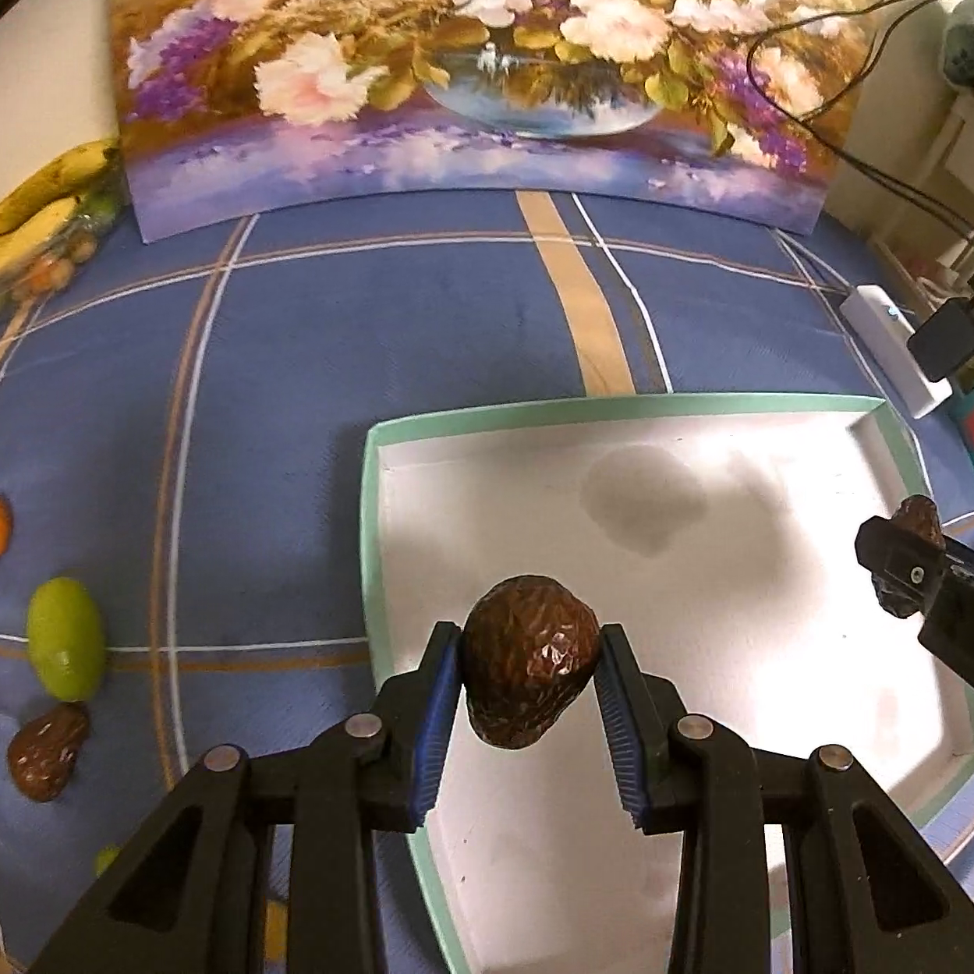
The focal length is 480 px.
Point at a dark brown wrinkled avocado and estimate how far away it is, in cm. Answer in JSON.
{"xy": [529, 678], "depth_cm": 9.5}
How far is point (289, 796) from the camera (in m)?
0.060
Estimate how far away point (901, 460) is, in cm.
22.1
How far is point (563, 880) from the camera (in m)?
0.136
